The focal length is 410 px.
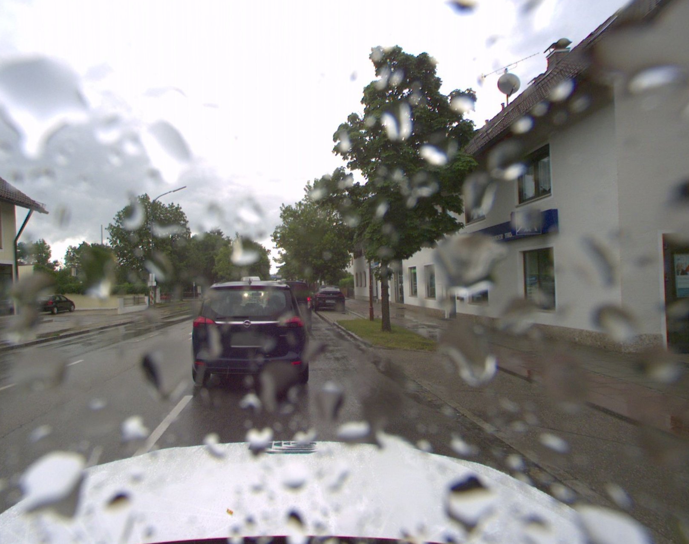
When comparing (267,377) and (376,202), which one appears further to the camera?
(376,202)

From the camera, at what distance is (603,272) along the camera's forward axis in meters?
9.54

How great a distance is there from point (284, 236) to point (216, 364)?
1261 inches

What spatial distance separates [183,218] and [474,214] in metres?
32.2

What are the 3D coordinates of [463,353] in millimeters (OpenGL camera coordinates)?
(2465, -1758, -9402)

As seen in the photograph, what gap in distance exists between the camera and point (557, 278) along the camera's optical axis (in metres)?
11.0

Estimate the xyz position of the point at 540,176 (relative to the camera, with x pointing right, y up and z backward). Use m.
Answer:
(4.97, 2.43, -11.91)

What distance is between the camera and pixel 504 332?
532 inches

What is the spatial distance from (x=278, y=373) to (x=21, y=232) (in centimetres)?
2149

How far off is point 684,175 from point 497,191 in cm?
495

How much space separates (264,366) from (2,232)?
20997 mm

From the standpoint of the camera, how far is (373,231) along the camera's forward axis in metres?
11.7

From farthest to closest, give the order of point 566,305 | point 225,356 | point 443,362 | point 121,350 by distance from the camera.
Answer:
point 566,305 → point 121,350 → point 443,362 → point 225,356

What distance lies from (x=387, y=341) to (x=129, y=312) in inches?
928

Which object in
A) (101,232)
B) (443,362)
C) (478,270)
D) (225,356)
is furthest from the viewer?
(101,232)

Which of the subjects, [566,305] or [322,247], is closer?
[566,305]

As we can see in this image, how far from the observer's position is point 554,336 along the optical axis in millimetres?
11202

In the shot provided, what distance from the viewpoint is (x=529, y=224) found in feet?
36.6

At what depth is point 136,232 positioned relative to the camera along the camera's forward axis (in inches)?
1465

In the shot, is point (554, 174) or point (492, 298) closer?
point (554, 174)

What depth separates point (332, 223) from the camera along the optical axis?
38.9m

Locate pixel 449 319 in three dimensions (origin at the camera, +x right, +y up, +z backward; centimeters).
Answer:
(410, -193, -1775)

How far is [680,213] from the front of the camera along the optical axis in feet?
30.4
